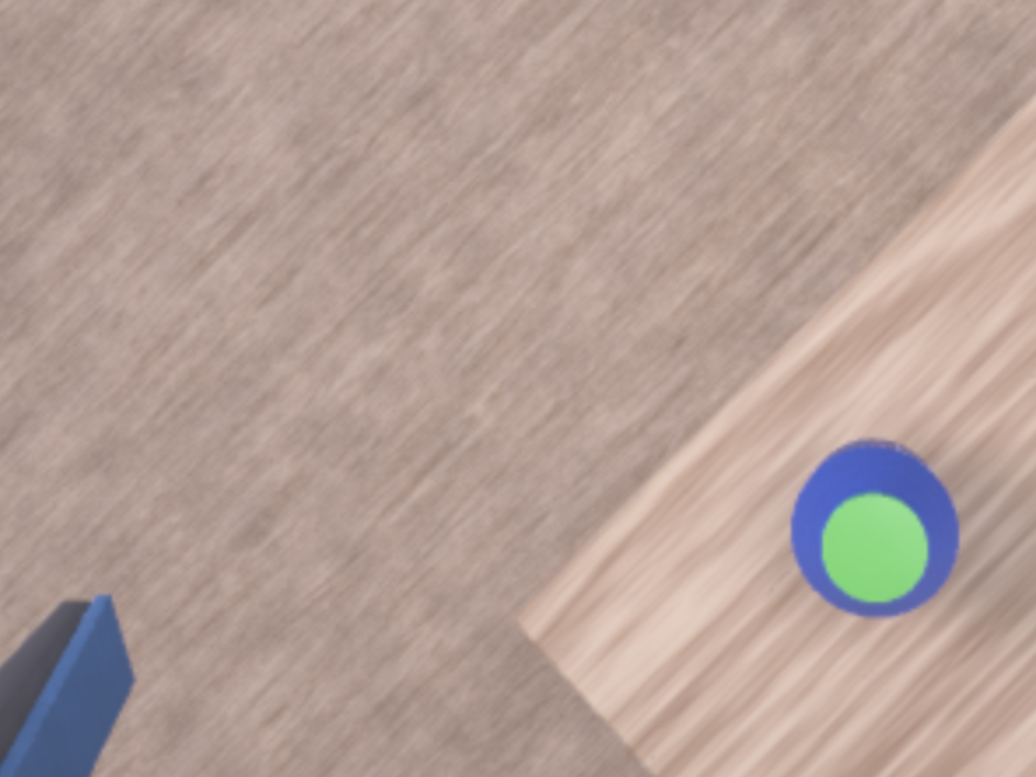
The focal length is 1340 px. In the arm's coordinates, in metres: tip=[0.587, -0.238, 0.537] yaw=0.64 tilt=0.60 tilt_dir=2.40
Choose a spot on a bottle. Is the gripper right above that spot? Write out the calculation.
Bottle: at (873, 530)
Where the gripper would land if it went straight down: (842, 438)
Gap right in the image ~ 0.011 m
Gap up in the image ~ -0.022 m
Image right, in the arm's axes = (cos(yaw), sin(yaw)) = (cos(0.64), sin(0.64)) = (0.802, 0.597)
Image up, in the arm's axes = (-sin(yaw), cos(yaw)) = (-0.597, 0.802)
Move = gap right * image right + gap up * image up = 0.011 * (0.802, 0.597) + (-0.022) * (-0.597, 0.802) = (0.022, -0.011) m
Target = tip + move = (0.587, -0.238) + (0.022, -0.011) = (0.609, -0.249) m
Length of the move = sqrt(0.022**2 + (-0.011)**2) = 0.025 m
Lined up (within 0.02 m)? 0.025 >= 0.02, so no
